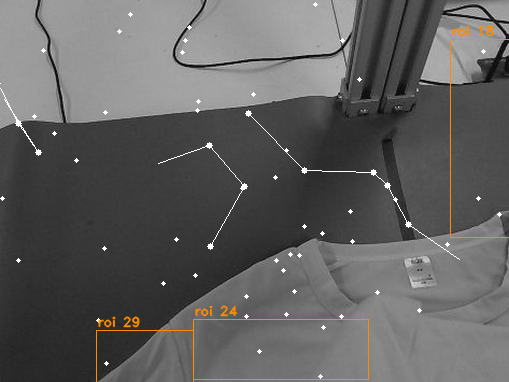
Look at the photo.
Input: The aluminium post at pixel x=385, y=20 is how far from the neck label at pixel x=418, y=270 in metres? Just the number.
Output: 0.199
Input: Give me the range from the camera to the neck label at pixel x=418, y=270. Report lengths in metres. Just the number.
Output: 0.407
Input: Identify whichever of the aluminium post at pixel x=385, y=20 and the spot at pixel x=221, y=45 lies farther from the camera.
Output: spot at pixel x=221, y=45
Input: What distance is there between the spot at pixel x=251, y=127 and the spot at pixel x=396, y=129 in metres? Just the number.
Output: 0.139
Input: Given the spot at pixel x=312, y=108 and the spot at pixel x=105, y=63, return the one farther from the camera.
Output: spot at pixel x=105, y=63
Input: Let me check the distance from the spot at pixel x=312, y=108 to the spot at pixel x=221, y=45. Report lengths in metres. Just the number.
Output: 0.259
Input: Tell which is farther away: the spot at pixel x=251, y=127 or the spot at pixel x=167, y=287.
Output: spot at pixel x=251, y=127
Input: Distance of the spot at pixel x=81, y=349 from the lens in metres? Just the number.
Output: 0.390
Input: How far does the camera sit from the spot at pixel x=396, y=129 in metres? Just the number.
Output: 0.478
